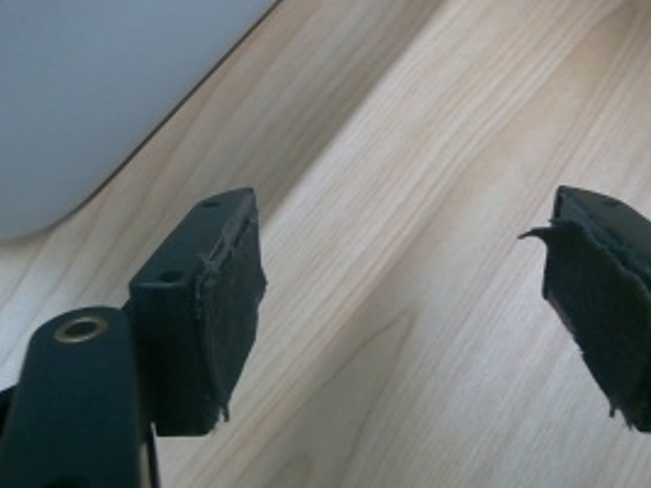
[request] Given the spot at pixel x=323, y=228 and the white tray near x=35, y=76, return the one farther from the camera.
[reply] spot at pixel x=323, y=228
[request] Tell me which of the spot at pixel x=301, y=437 and the spot at pixel x=627, y=20 sits nearer to the lens.
[reply] spot at pixel x=301, y=437
[request] Camera distance of the spot at pixel x=613, y=113? I need it in cm. Digits only.
[reply] 17.1
[request] How far does the spot at pixel x=510, y=76 lie from the point of view of this shot? I need it in cm. Digits only.
[reply] 17.4
[request] How much distance separates the camera from the spot at pixel x=483, y=359? I need it in cm. Digits only.
[reply] 14.9
[request] Give me the range from the camera to the spot at pixel x=503, y=379. I need it in cm. Digits only.
[reply] 14.7
